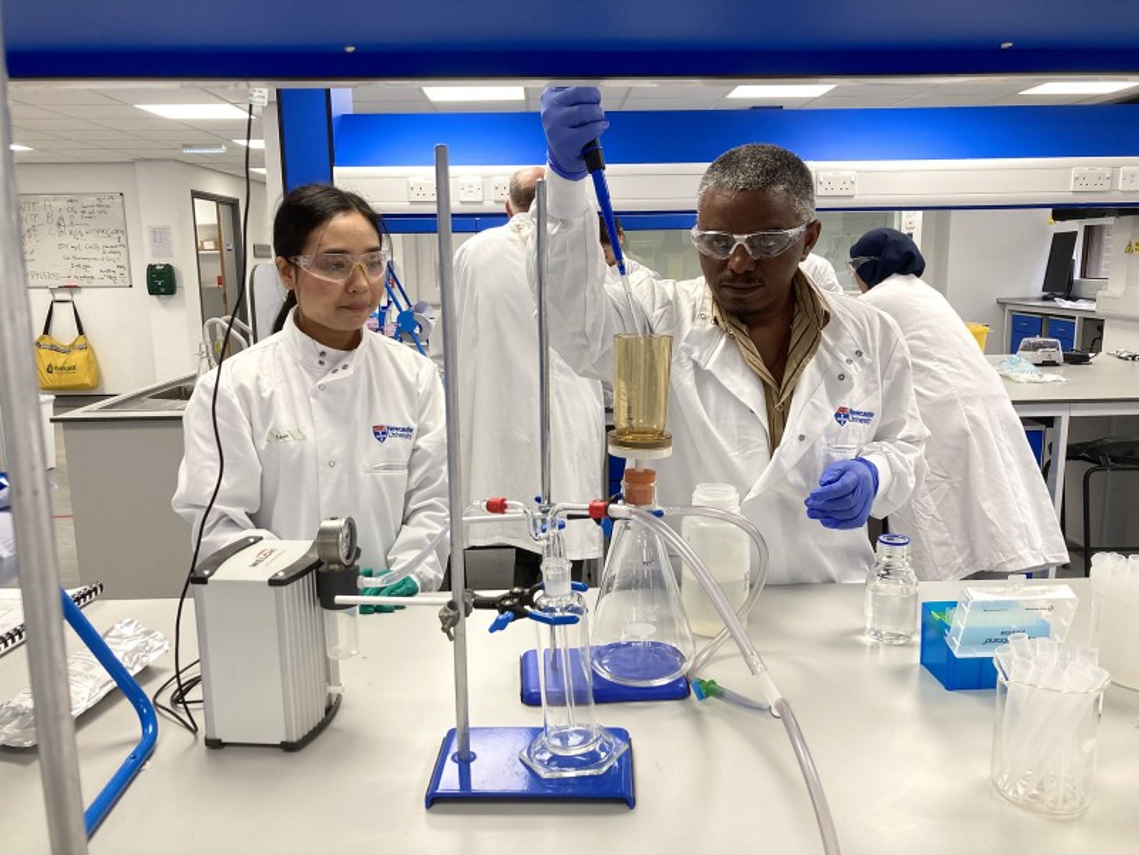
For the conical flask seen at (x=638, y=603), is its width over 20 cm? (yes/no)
No.
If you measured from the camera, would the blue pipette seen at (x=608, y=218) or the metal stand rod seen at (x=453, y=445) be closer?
The metal stand rod.
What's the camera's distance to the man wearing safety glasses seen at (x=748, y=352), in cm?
~170.8 cm.
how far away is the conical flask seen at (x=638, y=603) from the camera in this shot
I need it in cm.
~124.8 cm.
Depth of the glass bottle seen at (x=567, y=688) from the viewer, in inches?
~43.8 in.
